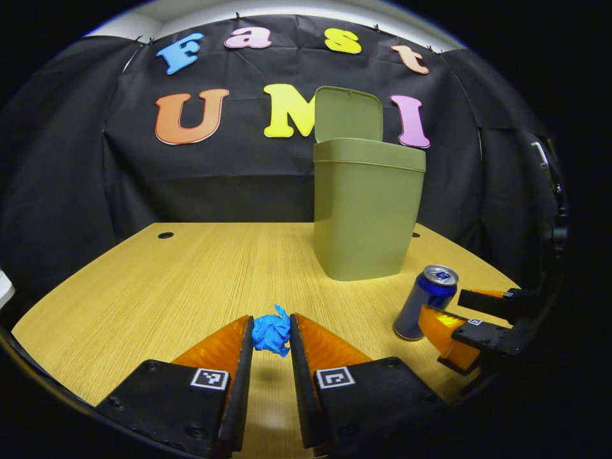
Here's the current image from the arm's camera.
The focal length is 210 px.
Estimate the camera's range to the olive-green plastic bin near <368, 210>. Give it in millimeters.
about 323 mm
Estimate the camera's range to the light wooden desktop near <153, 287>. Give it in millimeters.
about 276 mm
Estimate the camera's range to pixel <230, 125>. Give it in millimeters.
about 605 mm
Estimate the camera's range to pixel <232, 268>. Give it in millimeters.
about 380 mm
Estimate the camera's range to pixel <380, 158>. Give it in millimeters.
about 286 mm
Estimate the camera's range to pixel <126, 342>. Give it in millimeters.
about 147 mm
